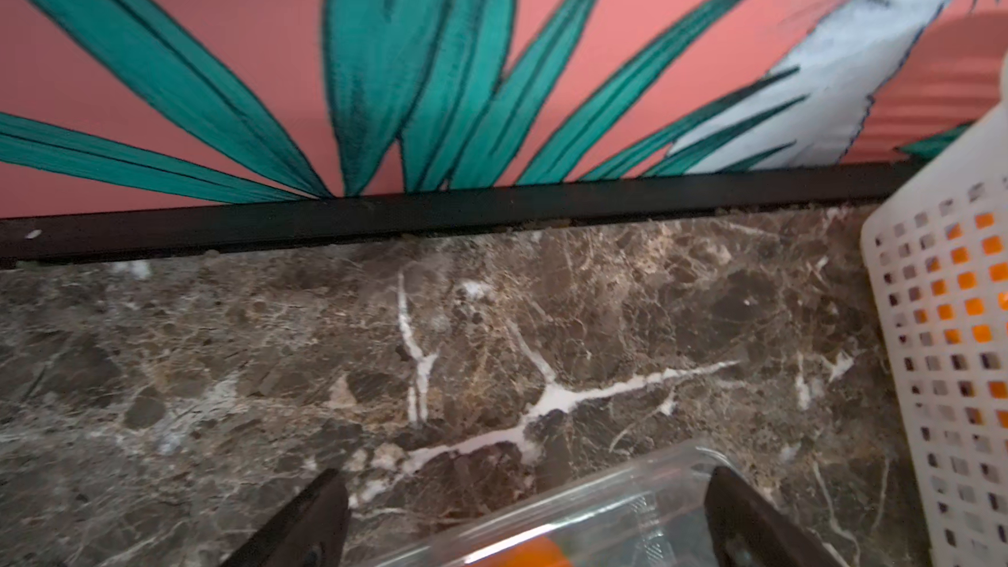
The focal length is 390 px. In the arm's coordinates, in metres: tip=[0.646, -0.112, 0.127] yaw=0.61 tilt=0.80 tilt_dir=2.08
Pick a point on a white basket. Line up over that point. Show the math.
White basket: at (972, 242)
Going straight down, the gripper lands at: (502, 449)
Offset right in the picture ~ 0.190 m
Offset up in the picture ~ 0.078 m
Picture right, in the arm's axes = (cos(yaw), sin(yaw)) = (cos(0.61), sin(0.61)) = (0.820, 0.573)
Picture up, in the arm's axes = (-sin(yaw), cos(yaw)) = (-0.573, 0.820)
Move = offset right * picture right + offset up * picture up = 0.190 * (0.820, 0.573) + 0.078 * (-0.573, 0.820) = (0.111, 0.173) m
Goal = tip + move = (0.646, -0.112) + (0.111, 0.173) = (0.757, 0.061) m
Length of the move = sqrt(0.111**2 + 0.173**2) = 0.206 m
Lined up already (within 0.02 m)? 0.206 >= 0.02, so no
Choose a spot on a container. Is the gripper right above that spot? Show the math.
Container: at (623, 520)
Going straight down, the gripper lands at: (502, 449)
Offset right in the picture ~ 0.058 m
Offset up in the picture ~ -0.030 m
Picture right, in the arm's axes = (cos(yaw), sin(yaw)) = (cos(0.61), sin(0.61)) = (0.820, 0.573)
Picture up, in the arm's axes = (-sin(yaw), cos(yaw)) = (-0.573, 0.820)
Move = offset right * picture right + offset up * picture up = 0.058 * (0.820, 0.573) + (-0.030) * (-0.573, 0.820) = (0.065, 0.009) m
Goal = tip + move = (0.646, -0.112) + (0.065, 0.009) = (0.711, -0.103) m
Length of the move = sqrt(0.065**2 + 0.009**2) = 0.066 m
Lined up (within 0.02 m)? 0.066 >= 0.02, so no
